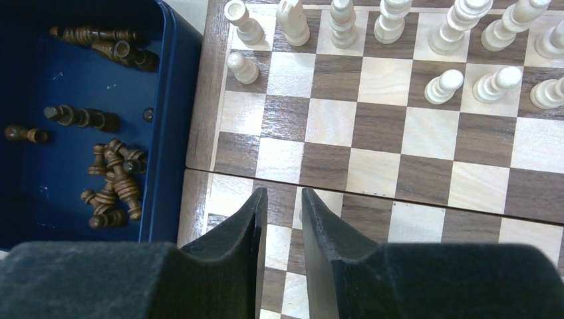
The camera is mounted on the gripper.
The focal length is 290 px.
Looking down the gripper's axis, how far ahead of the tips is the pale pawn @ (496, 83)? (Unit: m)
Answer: 0.045 metres
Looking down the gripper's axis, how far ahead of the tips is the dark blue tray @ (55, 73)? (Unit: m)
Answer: 0.151 metres
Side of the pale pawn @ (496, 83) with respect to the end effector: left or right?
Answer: right
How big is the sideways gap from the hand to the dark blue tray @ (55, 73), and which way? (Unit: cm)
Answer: left: 21.5 centimetres
